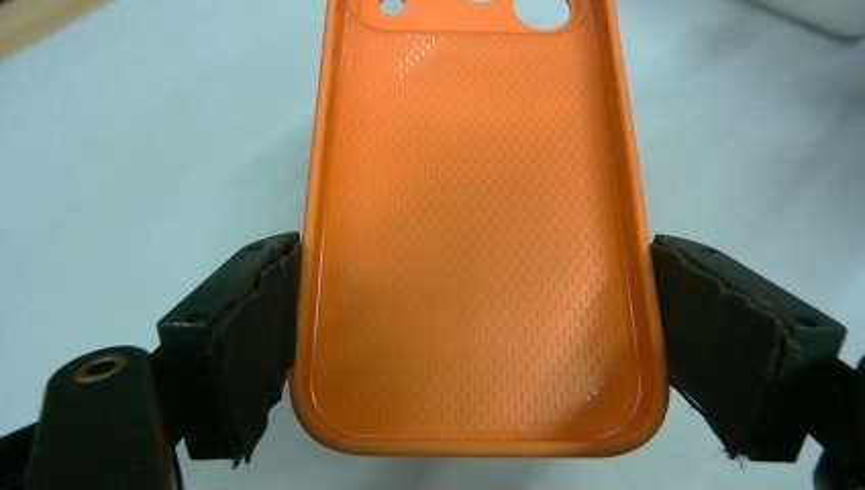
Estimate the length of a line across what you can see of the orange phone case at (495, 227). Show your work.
True size ≈ 6.8 cm
Edge pixels: (304, 227), (645, 227)
Size in the image = 645 - 304 = 341 px
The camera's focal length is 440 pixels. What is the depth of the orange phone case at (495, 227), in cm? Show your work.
Depth = focal length · true size / size in the image = 440 · 6.8 / 341 = 8.8 cm
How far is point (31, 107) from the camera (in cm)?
24.7
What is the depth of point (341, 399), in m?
0.09
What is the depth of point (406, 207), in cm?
9.8
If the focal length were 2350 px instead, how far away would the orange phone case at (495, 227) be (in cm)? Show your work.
Depth = focal length · true size / size in the image = 2350 · 6.8 / 341 = 46.9 cm
